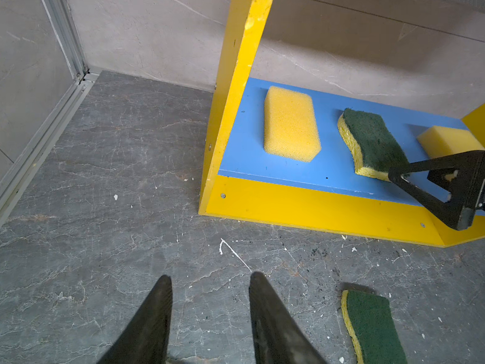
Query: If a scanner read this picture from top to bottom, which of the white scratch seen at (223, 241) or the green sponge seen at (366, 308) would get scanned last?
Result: the green sponge
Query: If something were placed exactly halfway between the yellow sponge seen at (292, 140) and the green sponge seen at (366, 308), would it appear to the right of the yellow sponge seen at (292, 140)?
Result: yes
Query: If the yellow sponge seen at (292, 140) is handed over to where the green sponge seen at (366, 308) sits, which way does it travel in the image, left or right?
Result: right
